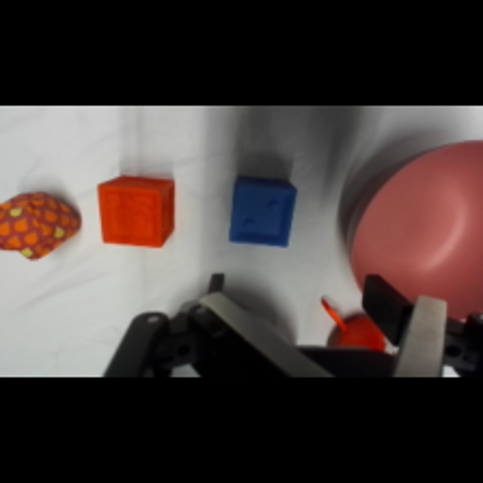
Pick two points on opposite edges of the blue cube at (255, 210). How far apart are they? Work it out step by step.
Physical span ≈ 5.3 cm
Endpoints: (234, 208), (292, 214)
Span in the image = √((292 - 234)² + (214 - 208)²) = 58 px
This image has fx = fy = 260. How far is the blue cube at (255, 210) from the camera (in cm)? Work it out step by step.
Depth = focal length × physical span / span in the image = 260 × 5.3 / 58 = 23.8 cm
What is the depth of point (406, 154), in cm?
26.7
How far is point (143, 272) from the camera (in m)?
0.315
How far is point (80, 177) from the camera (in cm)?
27.7
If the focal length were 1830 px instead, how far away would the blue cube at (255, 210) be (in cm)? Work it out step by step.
Depth = focal length × physical span / span in the image = 1830 × 5.3 / 58 = 167.2 cm
